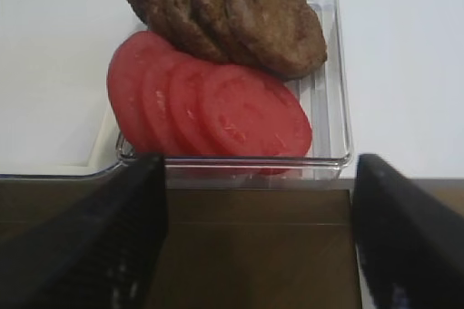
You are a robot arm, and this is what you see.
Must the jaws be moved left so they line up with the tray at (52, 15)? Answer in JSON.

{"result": true}

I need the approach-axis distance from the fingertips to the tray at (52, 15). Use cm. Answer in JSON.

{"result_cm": 28.3}

